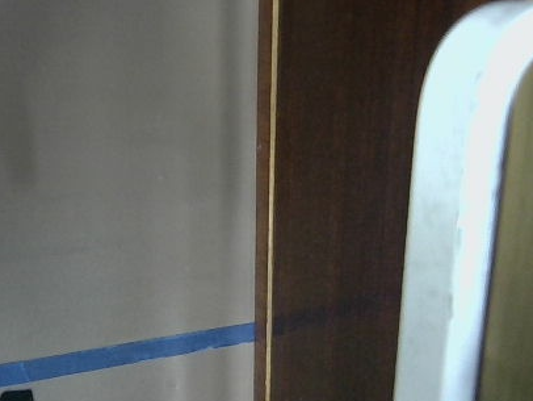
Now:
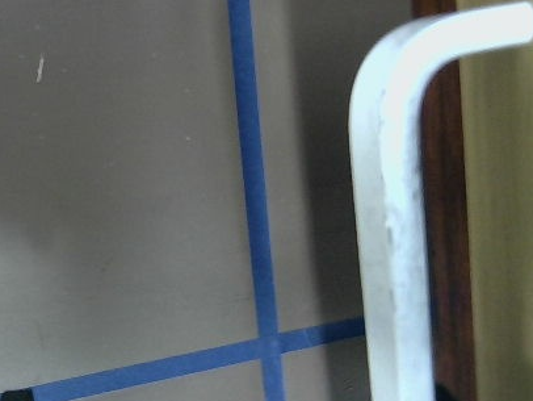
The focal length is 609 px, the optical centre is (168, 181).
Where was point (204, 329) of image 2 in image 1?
out of view
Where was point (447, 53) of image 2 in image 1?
moved
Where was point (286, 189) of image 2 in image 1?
[4, 201]
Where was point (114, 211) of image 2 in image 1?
out of view
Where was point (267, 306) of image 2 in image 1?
out of view
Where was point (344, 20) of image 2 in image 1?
[87, 8]
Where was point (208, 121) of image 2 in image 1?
out of view
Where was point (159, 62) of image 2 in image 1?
out of view
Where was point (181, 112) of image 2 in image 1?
out of view
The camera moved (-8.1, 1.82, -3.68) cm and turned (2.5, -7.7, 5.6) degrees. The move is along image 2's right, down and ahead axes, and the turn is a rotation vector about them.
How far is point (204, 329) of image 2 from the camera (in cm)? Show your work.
Same point in image 1: out of view, so can't triangulate
Depth: about 27.0 cm
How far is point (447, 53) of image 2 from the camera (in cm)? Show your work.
Same point in image 1: it moved, so can't triangulate
Depth: about 13.7 cm
